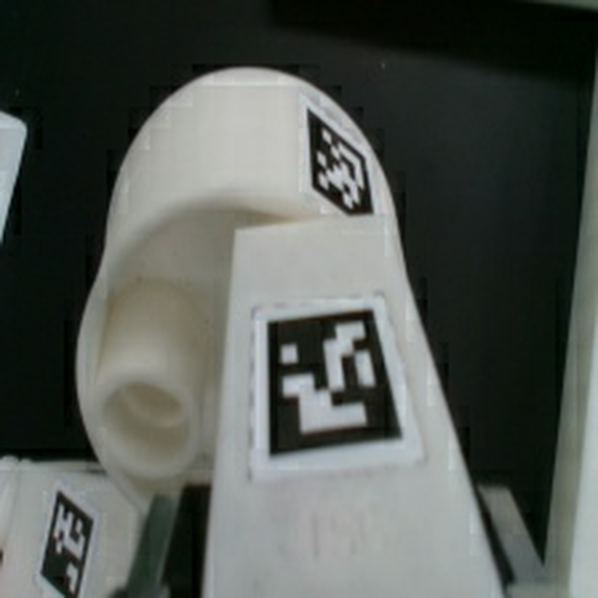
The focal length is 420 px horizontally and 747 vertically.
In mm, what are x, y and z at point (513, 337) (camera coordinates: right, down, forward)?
(81, 9, 163)

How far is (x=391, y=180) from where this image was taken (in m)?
0.184

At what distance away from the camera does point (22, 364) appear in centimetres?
23.3

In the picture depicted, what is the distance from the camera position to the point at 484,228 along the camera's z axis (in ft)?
0.561

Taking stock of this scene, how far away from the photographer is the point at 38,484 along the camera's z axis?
178 mm

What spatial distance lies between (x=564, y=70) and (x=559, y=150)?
1.9 centimetres

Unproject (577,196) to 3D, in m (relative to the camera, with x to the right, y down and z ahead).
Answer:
(0.105, -0.021, 0.162)

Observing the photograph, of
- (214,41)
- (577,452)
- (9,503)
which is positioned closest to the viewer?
(577,452)

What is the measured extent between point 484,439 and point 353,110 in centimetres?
9.6

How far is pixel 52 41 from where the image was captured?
0.836ft

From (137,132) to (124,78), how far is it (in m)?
0.021

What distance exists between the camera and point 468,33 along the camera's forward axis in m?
0.181

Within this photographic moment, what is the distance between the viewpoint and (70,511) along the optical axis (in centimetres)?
17.2

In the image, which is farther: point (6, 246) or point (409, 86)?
point (6, 246)

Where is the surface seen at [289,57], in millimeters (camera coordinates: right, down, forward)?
(-7, -65, 205)

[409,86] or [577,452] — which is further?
[409,86]

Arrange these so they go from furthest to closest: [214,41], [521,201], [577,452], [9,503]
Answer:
[214,41]
[9,503]
[521,201]
[577,452]

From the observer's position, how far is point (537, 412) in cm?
15.8

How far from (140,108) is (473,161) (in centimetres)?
17.0

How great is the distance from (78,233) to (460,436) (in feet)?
0.663

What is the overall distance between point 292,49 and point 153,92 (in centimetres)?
7.9

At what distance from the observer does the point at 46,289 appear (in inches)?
9.21

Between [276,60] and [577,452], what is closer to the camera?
[577,452]
